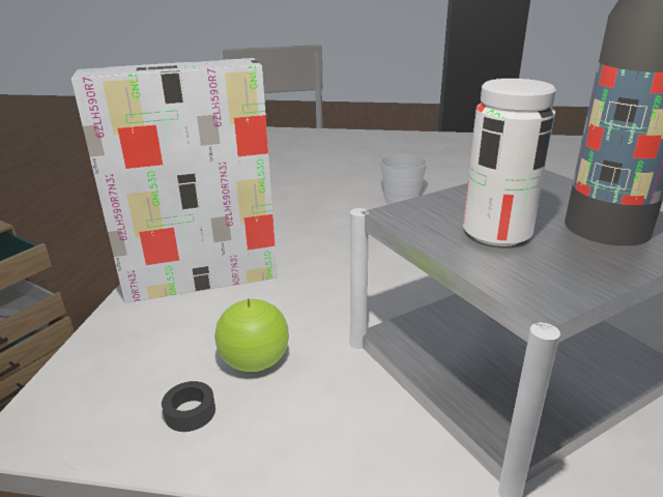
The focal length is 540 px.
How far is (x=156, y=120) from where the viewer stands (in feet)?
2.040

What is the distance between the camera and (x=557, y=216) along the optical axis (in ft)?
1.759

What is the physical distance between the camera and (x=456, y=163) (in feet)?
3.869

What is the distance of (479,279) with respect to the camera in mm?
436

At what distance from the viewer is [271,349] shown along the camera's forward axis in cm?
56.2

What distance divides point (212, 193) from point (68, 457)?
33.4 cm

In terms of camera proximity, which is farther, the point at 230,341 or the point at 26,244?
the point at 26,244

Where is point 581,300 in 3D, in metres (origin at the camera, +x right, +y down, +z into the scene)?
(0.189, 0.040, 0.406)

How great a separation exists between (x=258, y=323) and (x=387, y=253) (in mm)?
322

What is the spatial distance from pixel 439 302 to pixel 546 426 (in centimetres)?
21.2

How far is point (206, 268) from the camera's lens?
727 mm

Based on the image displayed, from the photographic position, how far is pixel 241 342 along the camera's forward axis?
552 millimetres

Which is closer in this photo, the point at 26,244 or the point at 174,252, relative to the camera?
the point at 174,252

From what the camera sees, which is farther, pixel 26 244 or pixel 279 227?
pixel 26 244

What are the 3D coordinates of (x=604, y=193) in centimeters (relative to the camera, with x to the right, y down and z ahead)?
(23.7, -4.8, 46.7)

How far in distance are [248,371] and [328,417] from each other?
0.336ft

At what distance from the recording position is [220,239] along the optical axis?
0.713 m
